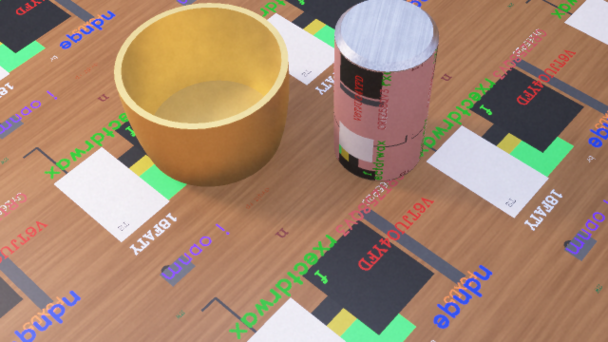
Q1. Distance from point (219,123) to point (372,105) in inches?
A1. 3.9

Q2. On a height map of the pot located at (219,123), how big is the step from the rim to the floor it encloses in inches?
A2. 2.8

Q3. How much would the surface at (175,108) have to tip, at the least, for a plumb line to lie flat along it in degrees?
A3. 90

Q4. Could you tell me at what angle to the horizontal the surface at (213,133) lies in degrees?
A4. 90

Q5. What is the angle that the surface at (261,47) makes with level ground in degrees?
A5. 87

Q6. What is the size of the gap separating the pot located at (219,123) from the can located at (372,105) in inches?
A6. 1.3

